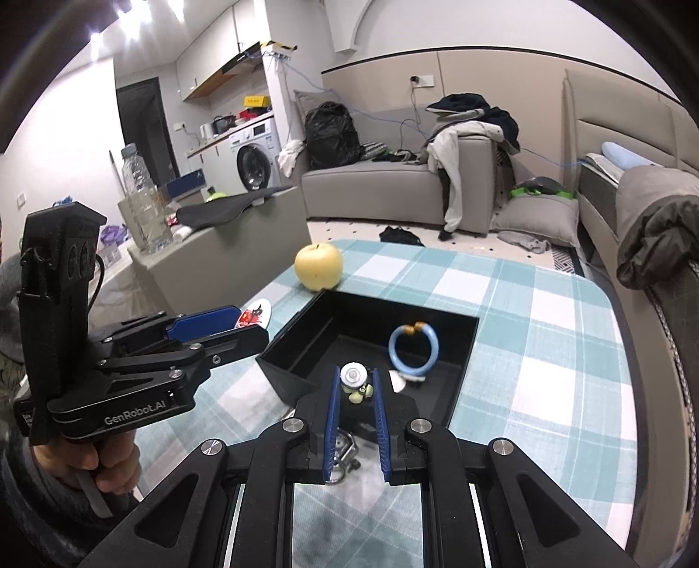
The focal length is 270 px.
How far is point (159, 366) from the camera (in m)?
0.106
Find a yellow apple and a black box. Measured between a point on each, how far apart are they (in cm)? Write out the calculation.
Yellow apple: at (319, 263), depth ≈ 38.8 cm
Black box: at (340, 328), depth ≈ 33.1 cm
Difference across the image ≈ 9.6 cm
Depth difference = 38.8 - 33.1 = 5.7 cm
Distance = √(difference across the image² + depth difference²) = √(9.6² + 5.7²) = 11.2 cm
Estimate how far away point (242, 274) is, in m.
0.482
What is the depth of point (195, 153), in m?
2.384
